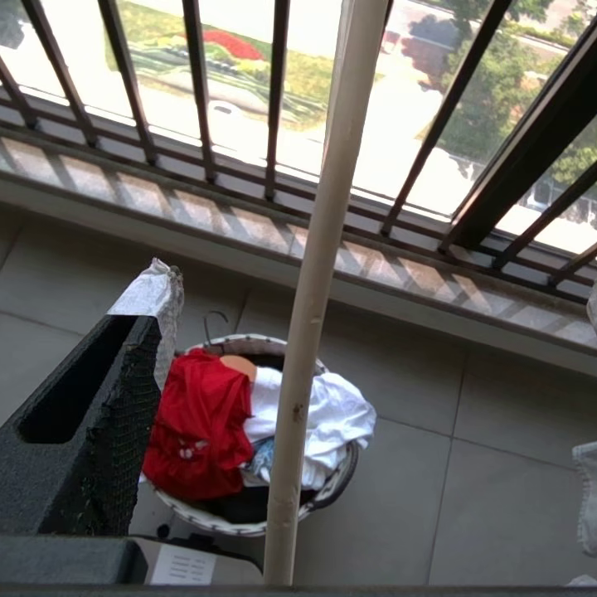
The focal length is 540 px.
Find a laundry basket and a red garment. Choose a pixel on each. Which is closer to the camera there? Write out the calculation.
Laundry basket: pixel (256, 347), depth ≈ 100.9 cm
Red garment: pixel (197, 453), depth ≈ 85.3 cm
Depths: 85.3 < 100.9
Closer to the camera: red garment
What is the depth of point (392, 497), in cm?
126.8
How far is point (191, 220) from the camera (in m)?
1.115
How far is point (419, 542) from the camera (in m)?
1.254
